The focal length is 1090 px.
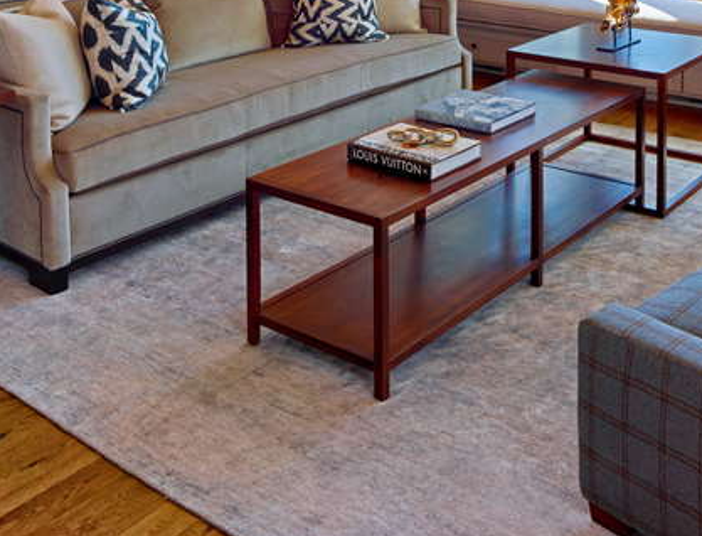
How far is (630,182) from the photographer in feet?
13.8

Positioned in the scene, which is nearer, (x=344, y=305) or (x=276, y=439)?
(x=276, y=439)

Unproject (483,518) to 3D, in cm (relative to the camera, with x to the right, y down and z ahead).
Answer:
(29, 54, 237)

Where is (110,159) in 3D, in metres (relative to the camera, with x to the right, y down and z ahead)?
(-0.78, -0.36, 3.70)

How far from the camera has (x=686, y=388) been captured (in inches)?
74.6

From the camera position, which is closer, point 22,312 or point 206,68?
point 22,312

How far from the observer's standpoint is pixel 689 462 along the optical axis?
1937mm

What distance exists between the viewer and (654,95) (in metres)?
5.73

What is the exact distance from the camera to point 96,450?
109 inches

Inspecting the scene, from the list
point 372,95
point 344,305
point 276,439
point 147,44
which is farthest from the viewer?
point 372,95

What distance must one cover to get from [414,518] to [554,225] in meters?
1.62

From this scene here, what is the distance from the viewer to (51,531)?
8.09 feet

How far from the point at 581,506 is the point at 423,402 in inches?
24.2

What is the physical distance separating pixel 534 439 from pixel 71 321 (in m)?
1.54

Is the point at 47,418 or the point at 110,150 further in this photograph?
the point at 110,150

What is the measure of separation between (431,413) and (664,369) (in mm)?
965

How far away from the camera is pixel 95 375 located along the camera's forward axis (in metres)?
3.12

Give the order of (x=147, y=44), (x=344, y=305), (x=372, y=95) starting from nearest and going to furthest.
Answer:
(x=344, y=305) < (x=147, y=44) < (x=372, y=95)

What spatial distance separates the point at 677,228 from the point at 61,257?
2.15 metres

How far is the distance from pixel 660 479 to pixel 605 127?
11.6 feet

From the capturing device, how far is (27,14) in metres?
3.94

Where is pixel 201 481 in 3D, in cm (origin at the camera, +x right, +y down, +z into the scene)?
(-34, 48, 260)

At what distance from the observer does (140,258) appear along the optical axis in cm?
391
